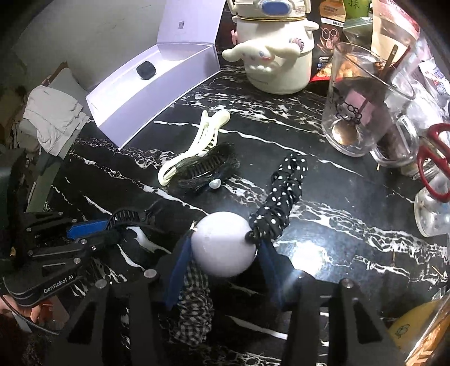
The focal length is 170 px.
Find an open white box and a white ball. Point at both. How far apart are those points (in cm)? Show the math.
Open white box: pixel (157, 93), depth ~ 21.5 cm
White ball: pixel (224, 245), depth ~ 10.7 cm
Offset in the image plane ~ 21.0 cm
Depth offset = 21.5 - 10.7 = 10.8 cm
Total distance = sqrt(offset in the image plane**2 + depth offset**2) = sqrt(21.0**2 + 10.8**2) = 23.6 cm
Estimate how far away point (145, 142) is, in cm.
22.5
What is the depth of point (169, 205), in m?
0.181
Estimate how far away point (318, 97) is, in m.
0.202
